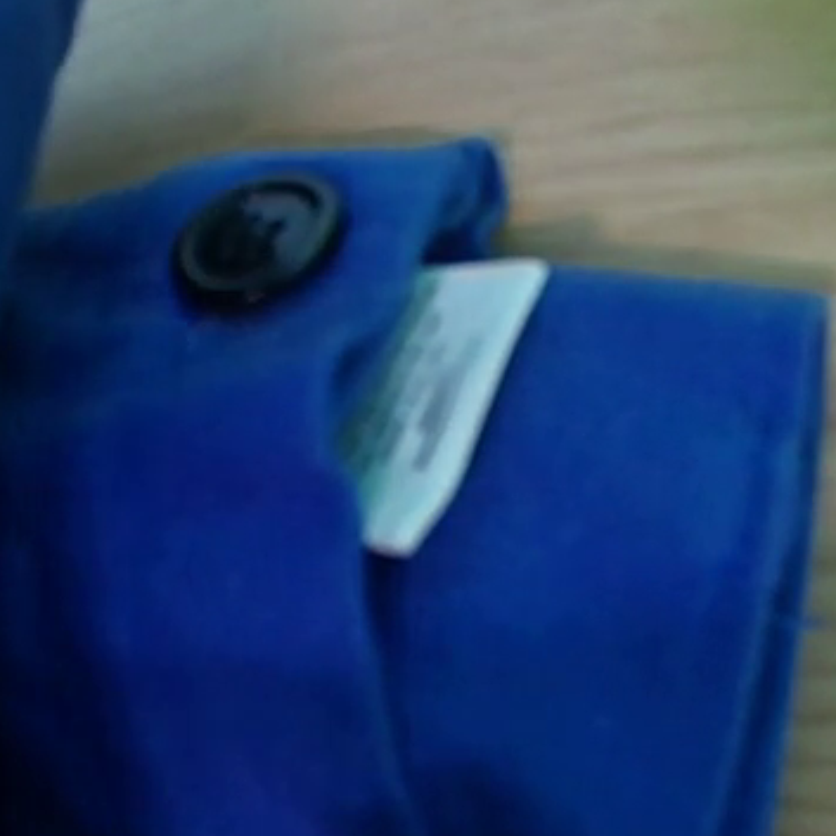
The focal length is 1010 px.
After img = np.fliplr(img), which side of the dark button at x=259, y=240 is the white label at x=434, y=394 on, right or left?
Left.
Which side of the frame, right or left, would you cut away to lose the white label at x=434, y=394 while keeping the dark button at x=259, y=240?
Right.
